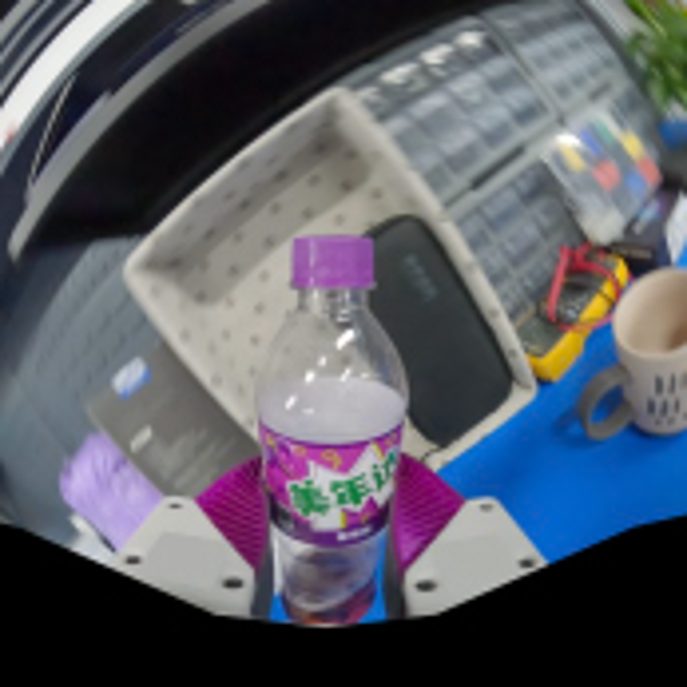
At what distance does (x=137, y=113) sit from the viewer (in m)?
0.194

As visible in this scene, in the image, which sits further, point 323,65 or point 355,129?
point 323,65

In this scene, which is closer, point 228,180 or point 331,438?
point 331,438

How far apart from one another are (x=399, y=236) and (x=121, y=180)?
0.288 m

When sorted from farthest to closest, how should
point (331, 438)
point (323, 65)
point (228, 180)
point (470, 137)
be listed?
point (323, 65)
point (470, 137)
point (228, 180)
point (331, 438)

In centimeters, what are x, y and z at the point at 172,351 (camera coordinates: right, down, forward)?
(-18.3, 1.1, 34.3)

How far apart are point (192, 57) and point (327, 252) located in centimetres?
23.2

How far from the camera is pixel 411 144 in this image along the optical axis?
0.324 meters

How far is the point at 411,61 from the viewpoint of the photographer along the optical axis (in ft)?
0.953

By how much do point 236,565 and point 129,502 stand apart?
415 millimetres

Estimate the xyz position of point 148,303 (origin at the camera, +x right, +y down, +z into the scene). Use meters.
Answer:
(-0.168, -0.032, 0.267)

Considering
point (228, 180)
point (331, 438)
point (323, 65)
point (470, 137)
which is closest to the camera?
point (331, 438)

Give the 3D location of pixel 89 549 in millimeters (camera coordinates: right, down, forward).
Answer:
(-734, 647, 661)

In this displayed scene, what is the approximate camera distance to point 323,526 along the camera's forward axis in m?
0.110

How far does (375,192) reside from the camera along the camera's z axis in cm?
32.2

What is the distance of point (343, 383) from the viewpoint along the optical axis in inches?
3.94

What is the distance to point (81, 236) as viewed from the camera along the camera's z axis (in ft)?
0.961

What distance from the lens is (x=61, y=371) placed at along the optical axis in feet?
1.828

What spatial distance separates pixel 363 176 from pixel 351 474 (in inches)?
11.68

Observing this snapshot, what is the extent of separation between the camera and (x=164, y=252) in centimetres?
27.8

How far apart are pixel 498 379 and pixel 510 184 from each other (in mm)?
225

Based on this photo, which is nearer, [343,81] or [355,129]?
[355,129]

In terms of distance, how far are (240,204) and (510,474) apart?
34.8 cm
